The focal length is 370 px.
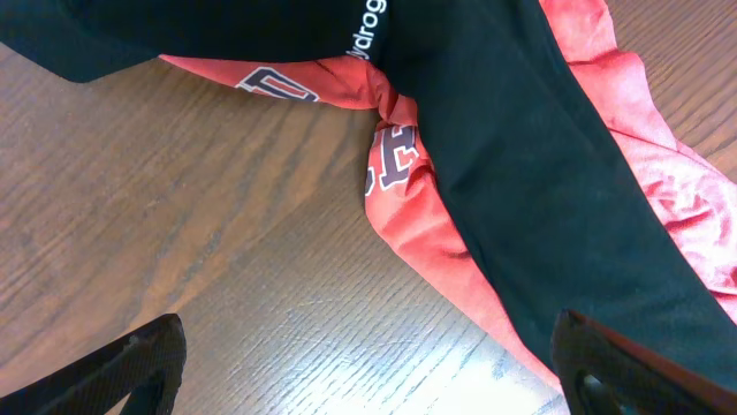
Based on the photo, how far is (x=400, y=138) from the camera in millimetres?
225

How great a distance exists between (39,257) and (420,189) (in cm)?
25.3

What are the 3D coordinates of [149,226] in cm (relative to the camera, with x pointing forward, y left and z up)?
(24.6, 14.3, -1.4)

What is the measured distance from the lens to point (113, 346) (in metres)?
0.075

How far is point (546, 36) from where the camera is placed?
9.08 inches

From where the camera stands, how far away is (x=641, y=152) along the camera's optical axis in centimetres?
24.6

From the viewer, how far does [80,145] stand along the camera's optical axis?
0.244 meters

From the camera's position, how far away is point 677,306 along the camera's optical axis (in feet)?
0.777

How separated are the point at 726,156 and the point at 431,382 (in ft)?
0.860

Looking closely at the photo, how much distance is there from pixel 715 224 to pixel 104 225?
1.341 feet

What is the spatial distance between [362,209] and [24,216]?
0.725ft

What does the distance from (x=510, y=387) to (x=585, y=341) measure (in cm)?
20.6

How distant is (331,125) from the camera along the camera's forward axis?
0.252 metres

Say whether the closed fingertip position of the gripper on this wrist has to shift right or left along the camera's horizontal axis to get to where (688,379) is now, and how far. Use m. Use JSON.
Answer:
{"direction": "right", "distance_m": 0.053}

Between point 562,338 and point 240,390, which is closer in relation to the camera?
point 562,338

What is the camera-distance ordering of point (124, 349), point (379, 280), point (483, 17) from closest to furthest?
point (124, 349), point (483, 17), point (379, 280)

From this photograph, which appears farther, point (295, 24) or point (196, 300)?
point (196, 300)

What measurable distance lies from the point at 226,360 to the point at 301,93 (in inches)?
7.18

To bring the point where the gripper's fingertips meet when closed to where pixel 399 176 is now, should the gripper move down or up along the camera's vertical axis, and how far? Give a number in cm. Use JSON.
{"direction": "up", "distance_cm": 5.3}

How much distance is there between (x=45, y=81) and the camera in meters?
0.243

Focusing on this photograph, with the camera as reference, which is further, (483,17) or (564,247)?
(564,247)

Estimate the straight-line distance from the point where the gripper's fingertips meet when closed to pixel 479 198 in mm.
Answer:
157

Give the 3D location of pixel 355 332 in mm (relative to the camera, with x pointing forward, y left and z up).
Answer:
(251, 7, -85)

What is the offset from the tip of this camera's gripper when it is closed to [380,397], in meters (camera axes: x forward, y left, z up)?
(0.156, -0.011, -0.094)

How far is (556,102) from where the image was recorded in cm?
23.1

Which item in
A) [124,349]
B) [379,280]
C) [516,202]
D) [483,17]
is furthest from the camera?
[379,280]

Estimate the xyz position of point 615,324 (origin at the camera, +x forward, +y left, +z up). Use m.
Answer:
(0.234, -0.158, -0.075)
